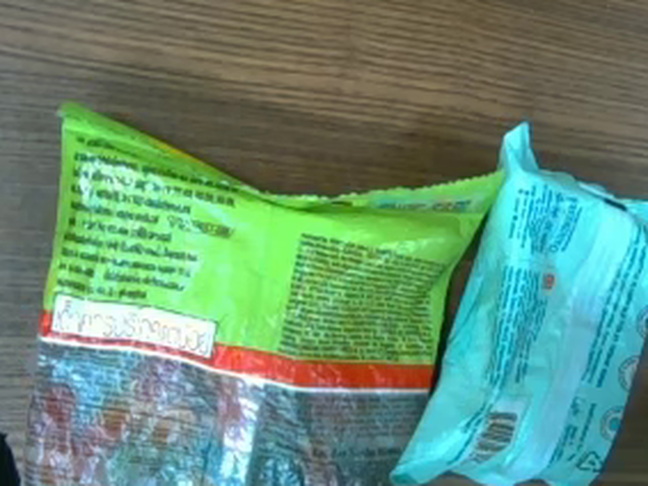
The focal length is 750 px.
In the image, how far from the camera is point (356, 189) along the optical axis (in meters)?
0.266

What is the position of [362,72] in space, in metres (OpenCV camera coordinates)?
(0.014, -0.061, 0.262)

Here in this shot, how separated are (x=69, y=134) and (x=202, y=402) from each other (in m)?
0.091

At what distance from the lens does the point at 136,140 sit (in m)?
0.230

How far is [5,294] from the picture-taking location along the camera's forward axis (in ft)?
0.819

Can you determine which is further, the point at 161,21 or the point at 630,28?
the point at 630,28

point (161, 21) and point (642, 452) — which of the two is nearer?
point (161, 21)

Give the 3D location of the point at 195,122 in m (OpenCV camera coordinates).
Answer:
(-0.043, -0.041, 0.254)

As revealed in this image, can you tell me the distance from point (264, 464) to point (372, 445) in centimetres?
3.5

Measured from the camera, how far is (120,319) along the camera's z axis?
0.774 feet

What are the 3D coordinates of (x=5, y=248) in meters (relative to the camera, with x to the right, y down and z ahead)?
(-0.101, 0.001, 0.248)

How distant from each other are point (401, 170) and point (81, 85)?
11.2 cm

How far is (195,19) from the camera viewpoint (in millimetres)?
251

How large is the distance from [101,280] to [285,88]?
8.8cm

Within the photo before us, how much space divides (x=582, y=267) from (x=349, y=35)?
114mm

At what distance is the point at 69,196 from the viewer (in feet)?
0.758

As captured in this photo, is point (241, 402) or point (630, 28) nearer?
point (241, 402)

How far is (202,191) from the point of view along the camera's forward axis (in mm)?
229

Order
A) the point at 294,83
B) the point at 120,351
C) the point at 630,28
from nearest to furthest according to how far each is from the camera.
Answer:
the point at 120,351
the point at 294,83
the point at 630,28

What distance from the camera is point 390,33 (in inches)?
10.34

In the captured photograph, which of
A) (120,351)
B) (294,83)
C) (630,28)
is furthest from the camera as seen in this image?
(630,28)

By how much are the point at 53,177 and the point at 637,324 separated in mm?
202

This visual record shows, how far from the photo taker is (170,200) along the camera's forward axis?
227mm
